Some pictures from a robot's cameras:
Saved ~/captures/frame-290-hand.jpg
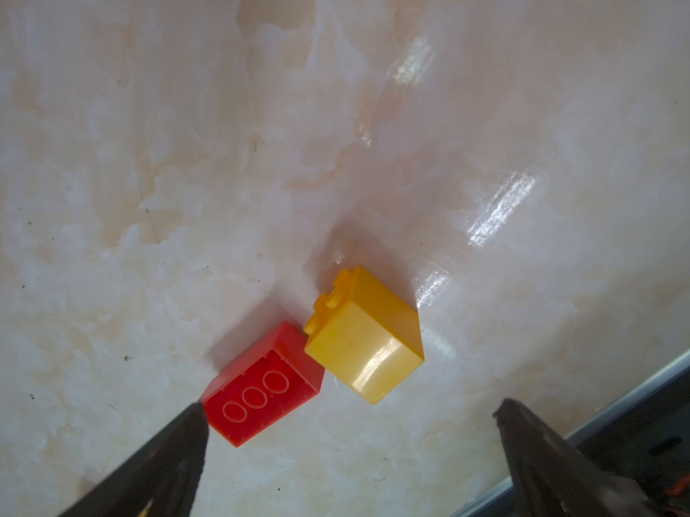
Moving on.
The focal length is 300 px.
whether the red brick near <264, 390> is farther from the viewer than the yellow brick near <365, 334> Yes
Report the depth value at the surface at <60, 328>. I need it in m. I'd estimate 0.18 metres.
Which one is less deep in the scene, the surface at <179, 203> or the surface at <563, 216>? Closer: the surface at <563, 216>
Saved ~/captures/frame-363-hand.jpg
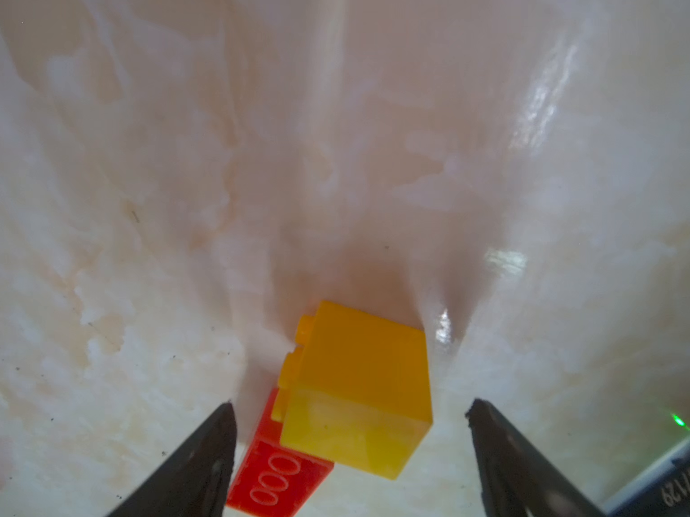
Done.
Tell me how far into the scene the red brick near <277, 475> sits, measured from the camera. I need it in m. Somewhere near 0.13 metres.
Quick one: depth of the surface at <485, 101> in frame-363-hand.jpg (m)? 0.07 metres, roughly.
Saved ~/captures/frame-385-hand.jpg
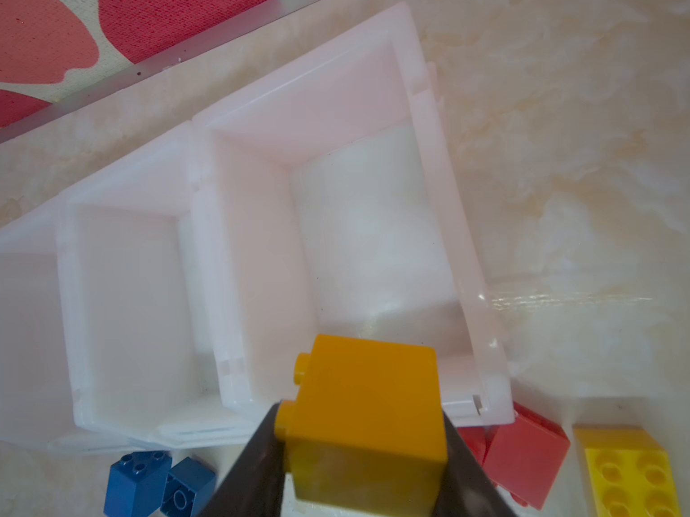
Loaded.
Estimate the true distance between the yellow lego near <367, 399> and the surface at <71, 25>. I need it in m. Close to 0.38 metres.
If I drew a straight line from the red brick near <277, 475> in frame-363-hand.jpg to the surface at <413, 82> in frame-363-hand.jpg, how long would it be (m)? The distance is about 0.14 metres.
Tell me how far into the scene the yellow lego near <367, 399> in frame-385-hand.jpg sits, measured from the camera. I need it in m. I'd estimate 0.08 metres.
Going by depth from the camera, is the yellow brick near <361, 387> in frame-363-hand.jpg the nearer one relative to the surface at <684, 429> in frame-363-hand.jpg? Yes
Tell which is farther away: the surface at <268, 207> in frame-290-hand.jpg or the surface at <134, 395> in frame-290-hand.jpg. That would be the surface at <134, 395> in frame-290-hand.jpg.
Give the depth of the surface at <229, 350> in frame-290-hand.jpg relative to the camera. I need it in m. Approximately 0.17 metres.
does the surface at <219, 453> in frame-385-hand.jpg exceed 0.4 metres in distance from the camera No
